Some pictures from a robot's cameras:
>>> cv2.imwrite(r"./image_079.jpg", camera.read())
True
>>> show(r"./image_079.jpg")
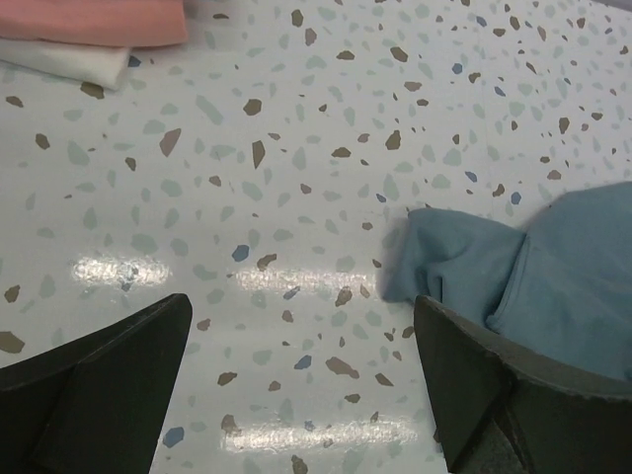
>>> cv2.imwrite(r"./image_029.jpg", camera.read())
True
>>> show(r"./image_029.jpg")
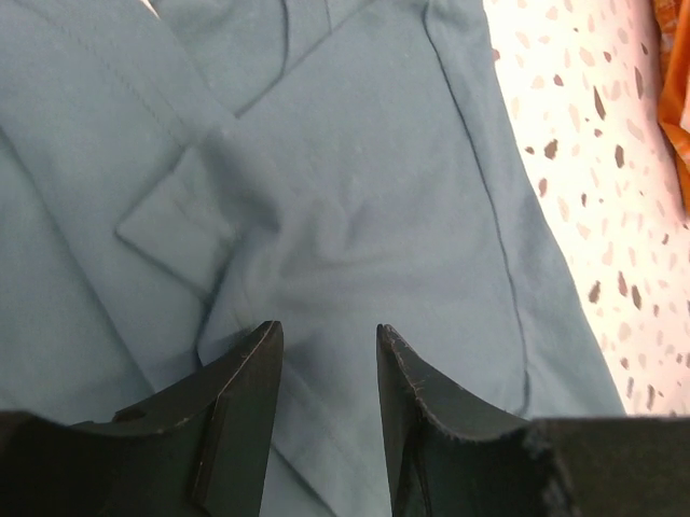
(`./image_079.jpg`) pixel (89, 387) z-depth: 8.2 centimetres.
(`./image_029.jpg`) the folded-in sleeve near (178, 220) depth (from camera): 14.8 centimetres.
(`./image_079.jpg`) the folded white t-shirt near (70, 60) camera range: 29.5 centimetres.
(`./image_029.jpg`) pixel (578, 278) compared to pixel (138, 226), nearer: Pixel (138, 226).
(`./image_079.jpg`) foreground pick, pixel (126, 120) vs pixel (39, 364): Pixel (39, 364).
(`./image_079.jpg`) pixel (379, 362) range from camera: 33.1 centimetres.
